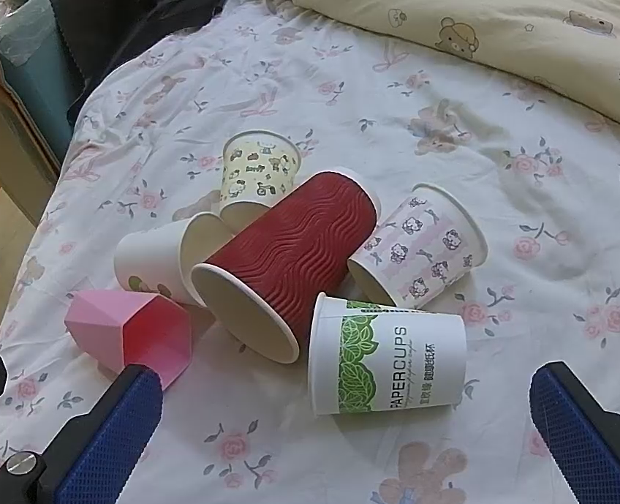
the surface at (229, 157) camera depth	36.9 cm.
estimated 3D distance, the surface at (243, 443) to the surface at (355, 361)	10.5 cm.
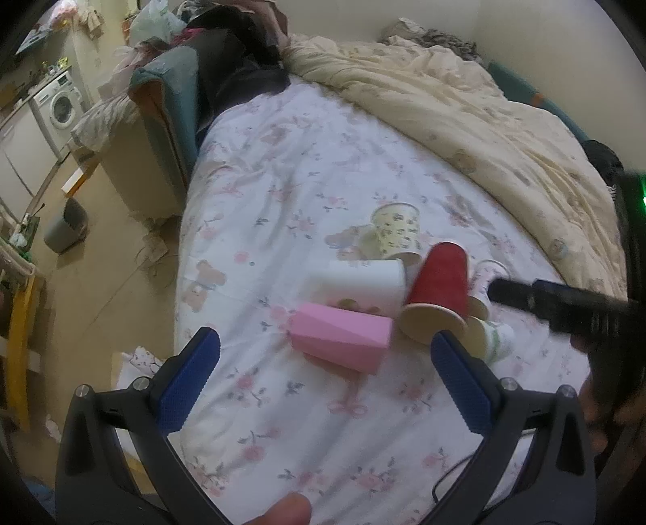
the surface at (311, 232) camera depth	35.4 cm.
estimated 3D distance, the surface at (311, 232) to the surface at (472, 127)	47.4 cm.
